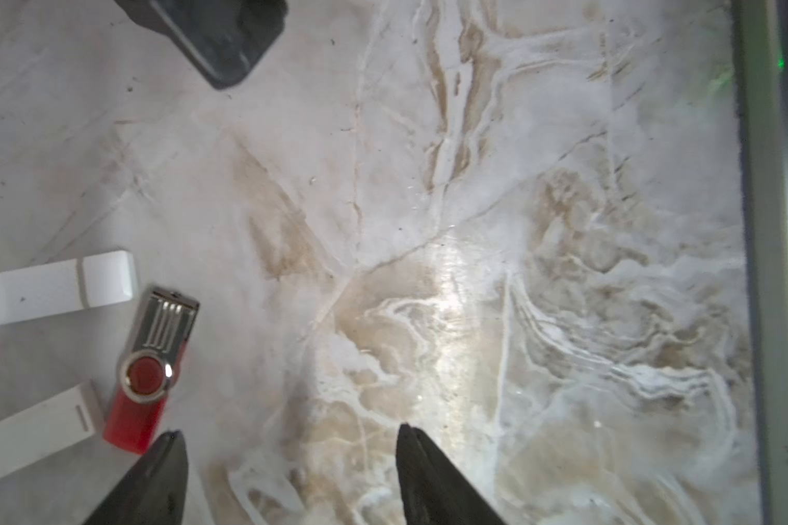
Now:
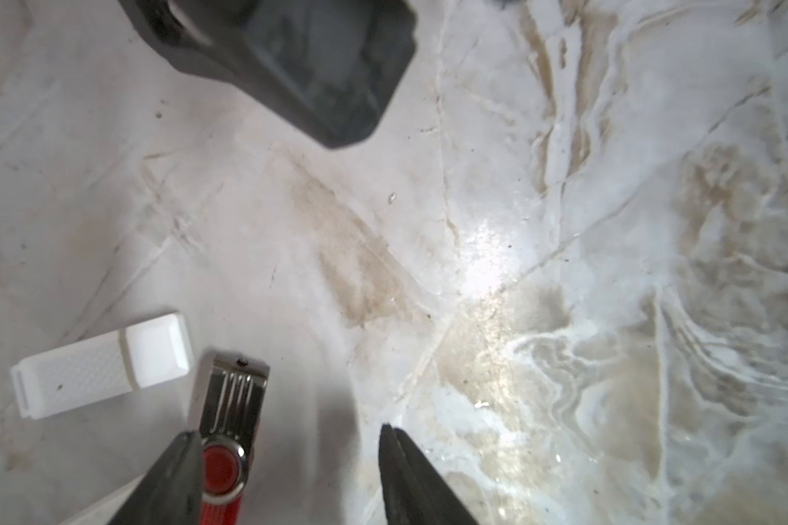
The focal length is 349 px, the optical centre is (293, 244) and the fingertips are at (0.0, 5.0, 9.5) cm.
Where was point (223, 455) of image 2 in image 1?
[152, 364]
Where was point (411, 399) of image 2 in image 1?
[311, 341]
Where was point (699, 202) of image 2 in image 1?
[546, 212]
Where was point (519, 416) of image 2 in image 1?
[393, 362]
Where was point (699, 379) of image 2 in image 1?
[532, 347]
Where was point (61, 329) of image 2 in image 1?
[28, 255]
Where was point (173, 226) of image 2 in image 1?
[132, 181]
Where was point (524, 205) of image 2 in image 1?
[415, 198]
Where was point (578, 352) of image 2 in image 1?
[443, 317]
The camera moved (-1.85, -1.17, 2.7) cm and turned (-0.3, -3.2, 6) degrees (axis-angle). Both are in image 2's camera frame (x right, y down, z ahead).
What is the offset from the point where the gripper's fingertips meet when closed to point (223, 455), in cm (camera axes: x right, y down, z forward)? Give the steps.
Same point in image 1: (152, 364)
Lens distortion: small
With the camera's turn undone = (152, 364) rotated by (0.3, 3.2, -6) degrees = (187, 372)
Parallax in y = 372 − 455 = -83 px
Pixels from centre = 372 − 244 = 128 px
Depth = (focal length × move down − pixels from centre × move ahead) / parallax = (349 × (-1.17) − 128 × 2.7) / (-83) = (-408.33 − 345.6) / (-83) = -753.93 / (-83) = 9.1 cm
Right of the camera ≈ -1.8 cm
Down from the camera ≈ 5.1 cm
Offset = (right, down, depth) − fingertips = (-1.8, 5.1, 9.1) − (0.0, 5.0, 9.5) = (-1.8, 0.1, -0.4) cm
Between the fingers? yes
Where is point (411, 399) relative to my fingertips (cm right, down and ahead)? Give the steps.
Same point in image 1: (311, 341)
Lens distortion: small
With the camera's turn undone = (311, 341) rotated by (0.3, 3.2, -6) degrees = (341, 336)
Parallax in x = 341 − 411 = -70 px
Pixels from centre = 341 − 293 = 48 px
Depth = (focal length × move right − pixels from centre × move ahead) / parallax = (349 × (-1.85) − 48 × 2.7) / (-70) = (-645.65 − 129.6) / (-70) = -775.25 / (-70) = 11.1 cm
Right of the camera ≈ 3.8 cm
Down from the camera ≈ 4.6 cm
Offset = (right, down, depth) − fingertips = (3.8, 4.6, 11.1) − (0.0, 5.0, 9.5) = (3.8, -0.4, 1.6) cm
Between the fingers? no
